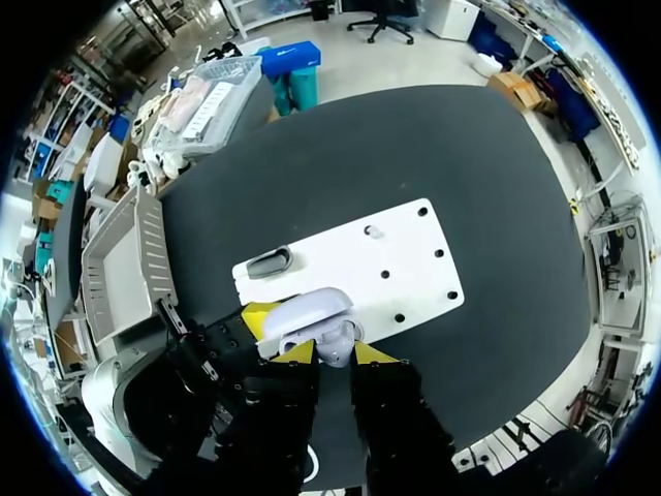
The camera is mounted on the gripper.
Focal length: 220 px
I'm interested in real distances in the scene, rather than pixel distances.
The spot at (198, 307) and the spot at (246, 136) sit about 12 inches from each other.
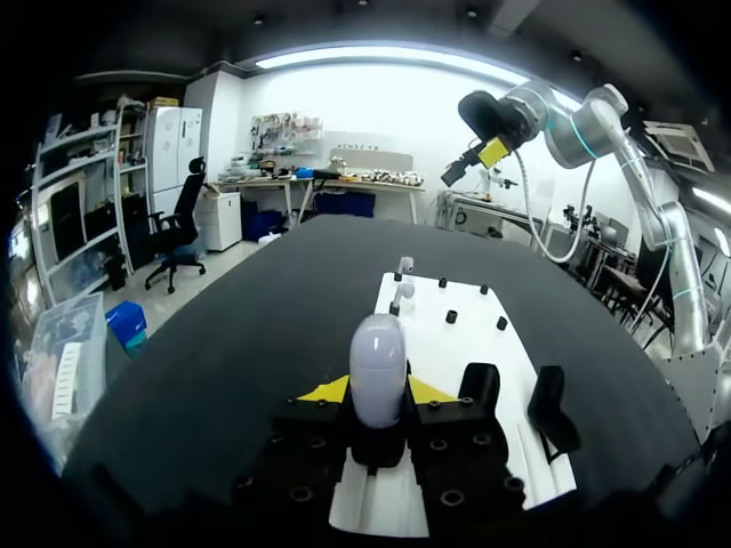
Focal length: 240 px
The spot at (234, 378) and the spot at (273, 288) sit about 6 inches from each other.
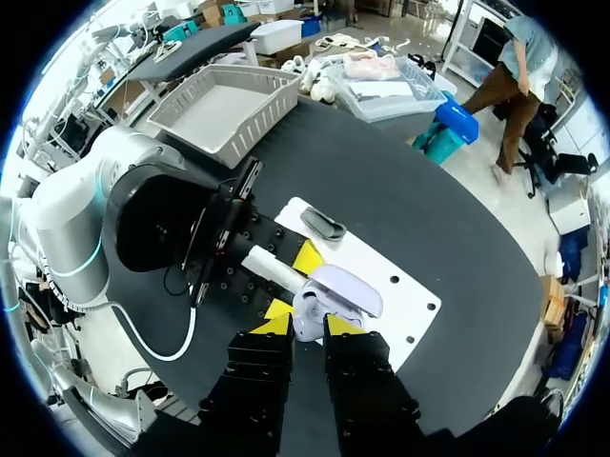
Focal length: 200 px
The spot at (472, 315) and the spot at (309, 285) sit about 14 inches from each other.
